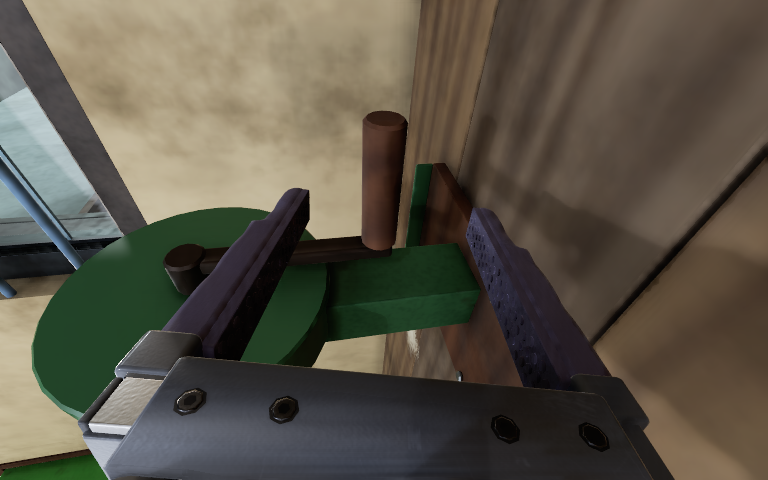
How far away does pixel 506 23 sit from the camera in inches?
9.32

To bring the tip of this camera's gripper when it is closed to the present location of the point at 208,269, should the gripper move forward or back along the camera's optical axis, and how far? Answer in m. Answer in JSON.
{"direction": "forward", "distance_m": 0.067}

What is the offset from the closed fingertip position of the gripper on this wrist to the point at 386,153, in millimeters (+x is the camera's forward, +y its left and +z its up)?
(26, 2, 37)

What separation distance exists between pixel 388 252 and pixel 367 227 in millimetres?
32

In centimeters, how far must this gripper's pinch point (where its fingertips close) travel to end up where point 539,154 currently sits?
11.6

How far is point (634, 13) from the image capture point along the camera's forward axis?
14.3 centimetres

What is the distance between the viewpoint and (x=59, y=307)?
23.2 cm

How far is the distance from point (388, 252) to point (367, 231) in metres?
0.03

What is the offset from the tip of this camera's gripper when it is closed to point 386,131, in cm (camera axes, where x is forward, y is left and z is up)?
(1.7, 0.2, 4.7)

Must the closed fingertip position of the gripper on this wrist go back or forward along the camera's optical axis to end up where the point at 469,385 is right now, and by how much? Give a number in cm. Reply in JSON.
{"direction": "back", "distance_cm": 10.6}

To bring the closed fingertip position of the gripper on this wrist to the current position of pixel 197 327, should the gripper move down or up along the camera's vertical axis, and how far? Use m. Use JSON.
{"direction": "down", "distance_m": 0.035}

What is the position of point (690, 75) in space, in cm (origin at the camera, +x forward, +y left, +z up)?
(12.4, -11.5, 6.2)

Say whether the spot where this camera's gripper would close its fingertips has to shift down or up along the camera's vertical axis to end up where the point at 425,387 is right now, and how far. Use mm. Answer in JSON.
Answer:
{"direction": "down", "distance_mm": 41}

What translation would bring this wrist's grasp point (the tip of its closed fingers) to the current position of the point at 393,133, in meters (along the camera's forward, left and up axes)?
(0.019, -0.002, 0.047)

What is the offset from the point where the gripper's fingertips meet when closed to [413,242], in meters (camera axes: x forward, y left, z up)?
(0.280, -0.037, -0.017)

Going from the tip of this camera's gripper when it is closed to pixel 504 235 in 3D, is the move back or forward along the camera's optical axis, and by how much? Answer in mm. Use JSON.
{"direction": "back", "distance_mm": 27}

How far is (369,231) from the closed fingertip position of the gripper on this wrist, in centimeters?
7.2

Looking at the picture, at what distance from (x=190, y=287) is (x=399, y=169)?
171 millimetres

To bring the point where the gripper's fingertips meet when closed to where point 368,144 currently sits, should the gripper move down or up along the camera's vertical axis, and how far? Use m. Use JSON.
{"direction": "up", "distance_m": 0.043}

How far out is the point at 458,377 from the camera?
336 mm
